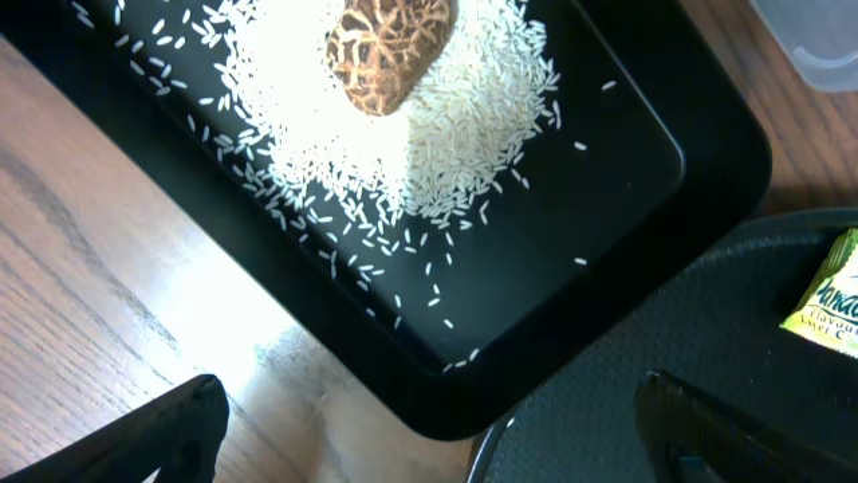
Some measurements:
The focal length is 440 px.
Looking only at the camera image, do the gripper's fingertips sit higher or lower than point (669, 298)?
Lower
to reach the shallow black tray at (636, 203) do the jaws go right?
Yes
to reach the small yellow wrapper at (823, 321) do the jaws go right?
Yes
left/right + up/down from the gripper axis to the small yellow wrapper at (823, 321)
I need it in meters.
0.198 m to the right, 0.059 m down
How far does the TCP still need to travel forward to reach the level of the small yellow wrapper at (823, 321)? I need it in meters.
0.108 m
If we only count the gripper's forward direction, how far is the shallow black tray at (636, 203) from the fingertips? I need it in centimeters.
12.8 cm
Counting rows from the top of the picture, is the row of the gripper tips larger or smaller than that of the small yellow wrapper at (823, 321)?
Larger
